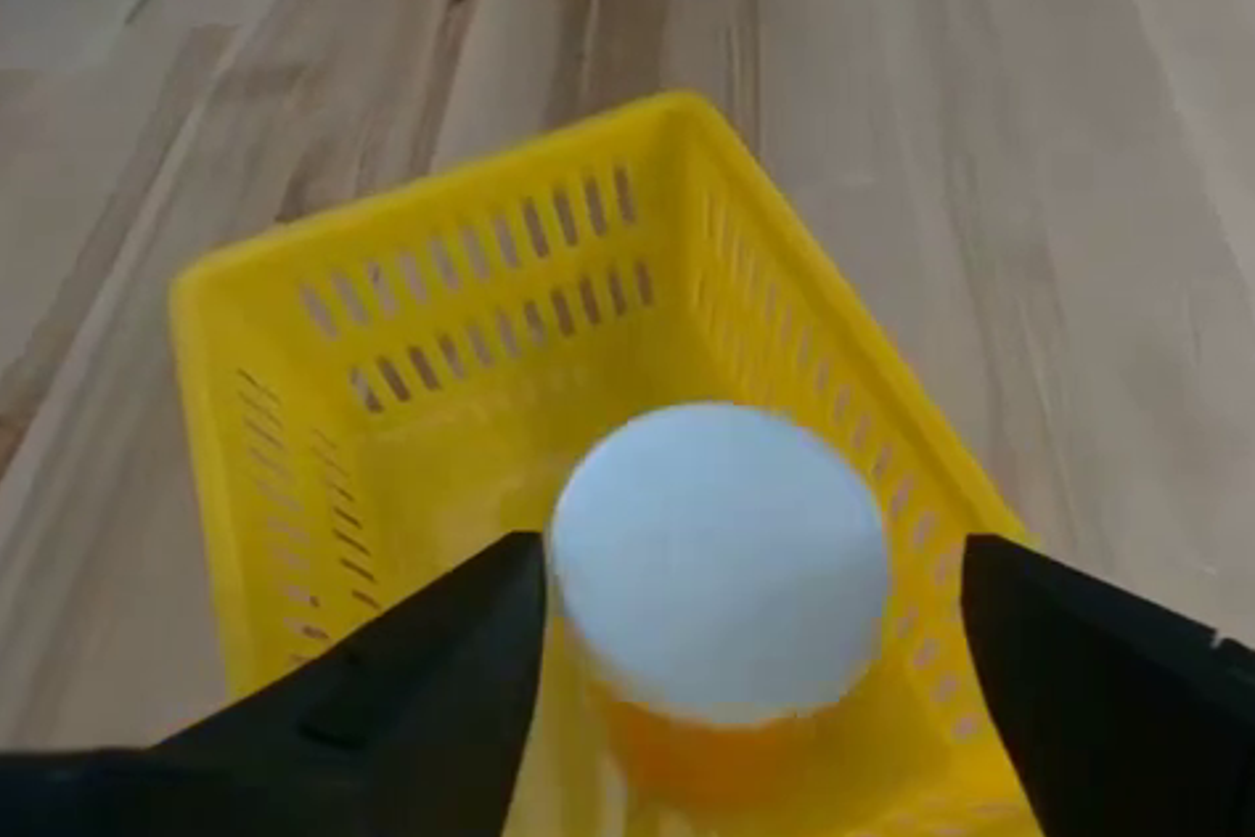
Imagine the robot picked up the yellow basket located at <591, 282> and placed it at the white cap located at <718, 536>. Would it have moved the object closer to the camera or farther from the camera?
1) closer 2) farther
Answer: 1) closer
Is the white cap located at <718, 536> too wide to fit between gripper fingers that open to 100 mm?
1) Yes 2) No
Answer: 2) No
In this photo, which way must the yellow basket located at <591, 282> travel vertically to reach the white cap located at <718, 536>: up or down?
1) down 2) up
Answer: 1) down
